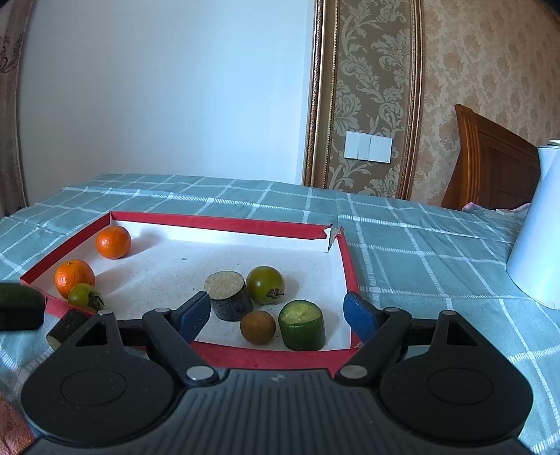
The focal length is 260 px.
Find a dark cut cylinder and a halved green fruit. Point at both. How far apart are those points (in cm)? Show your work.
Dark cut cylinder: pixel (230, 300), depth ≈ 19.4 cm
Halved green fruit: pixel (300, 318), depth ≈ 17.6 cm
Offset in the image plane ≈ 5.2 cm
Depth offset = 19.4 - 17.6 = 1.8 cm
Straight-line distance = √(offset in the image plane² + depth offset²) = √(5.2² + 1.8²) = 5.5 cm
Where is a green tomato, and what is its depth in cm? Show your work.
Position in the image: (265, 281)
Edges: (263, 265), (266, 303)
Size in pixels = √((266 - 263)² + (303 - 265)²) = 38 px
True size ≈ 3.3 cm
Distance from the camera = focal length · true size / size in pixels = 260 · 3.3 / 38 = 22.6 cm
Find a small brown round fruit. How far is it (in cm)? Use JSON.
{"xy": [257, 326], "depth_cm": 17.9}
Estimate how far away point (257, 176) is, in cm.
88.4
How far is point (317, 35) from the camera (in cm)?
62.0
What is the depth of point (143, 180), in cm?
60.8
